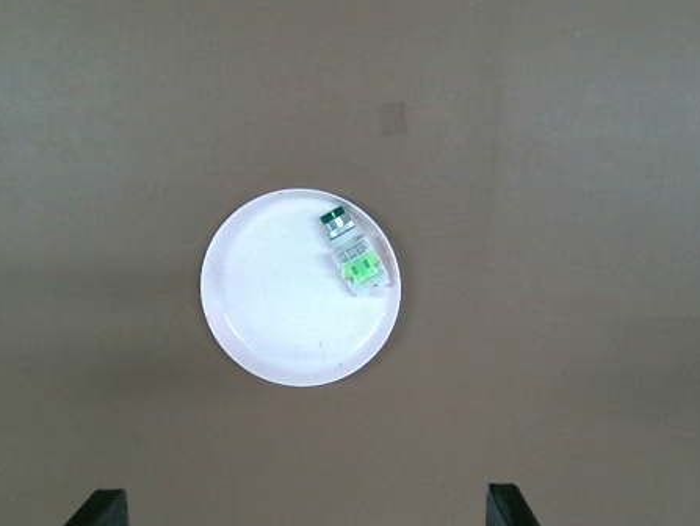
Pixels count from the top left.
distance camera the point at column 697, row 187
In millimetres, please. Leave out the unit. 555
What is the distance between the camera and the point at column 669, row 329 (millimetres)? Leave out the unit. 572
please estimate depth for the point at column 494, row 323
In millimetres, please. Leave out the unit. 576
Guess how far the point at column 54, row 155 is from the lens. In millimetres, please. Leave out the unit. 570
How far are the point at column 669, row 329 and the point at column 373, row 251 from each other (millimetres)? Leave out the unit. 293
